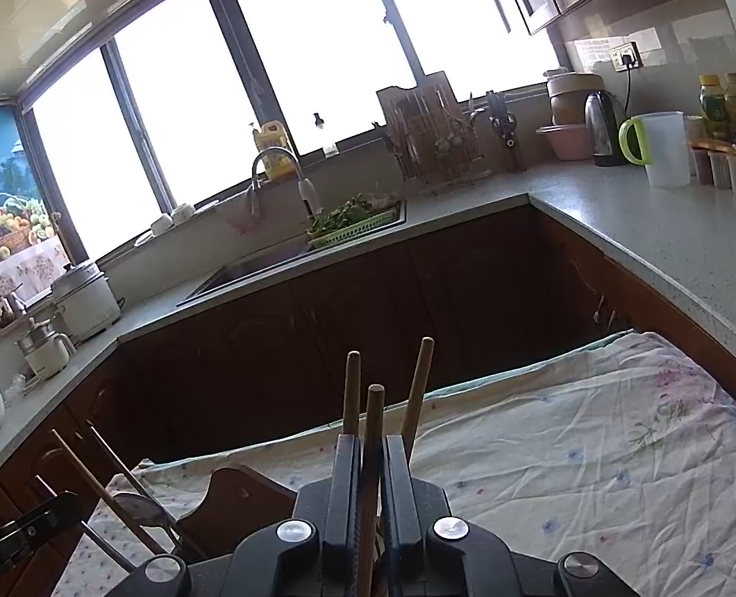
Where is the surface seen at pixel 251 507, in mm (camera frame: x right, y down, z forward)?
(-59, 103, 190)

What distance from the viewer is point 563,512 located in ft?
0.928

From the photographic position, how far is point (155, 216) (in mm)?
1964

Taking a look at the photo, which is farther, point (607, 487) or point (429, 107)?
point (429, 107)

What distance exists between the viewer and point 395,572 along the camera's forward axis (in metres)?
0.066

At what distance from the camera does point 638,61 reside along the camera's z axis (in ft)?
3.343

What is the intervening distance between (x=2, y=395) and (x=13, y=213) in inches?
39.90

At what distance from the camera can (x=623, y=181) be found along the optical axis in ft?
2.937

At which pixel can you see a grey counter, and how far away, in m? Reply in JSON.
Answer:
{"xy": [702, 249], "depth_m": 0.459}

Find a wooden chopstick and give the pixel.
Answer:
(373,416)

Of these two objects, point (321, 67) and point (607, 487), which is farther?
point (321, 67)

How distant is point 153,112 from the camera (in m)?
1.791

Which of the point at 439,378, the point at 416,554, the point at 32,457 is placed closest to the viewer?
the point at 416,554

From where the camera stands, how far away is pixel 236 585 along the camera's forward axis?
5.7 cm

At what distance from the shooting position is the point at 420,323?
49.00 inches

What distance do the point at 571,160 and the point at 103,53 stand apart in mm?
2241

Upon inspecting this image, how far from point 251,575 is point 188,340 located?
140.0 centimetres

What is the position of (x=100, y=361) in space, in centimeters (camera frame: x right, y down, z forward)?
(-91.5, 19.7, 124.5)

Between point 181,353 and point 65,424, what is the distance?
1.558 feet
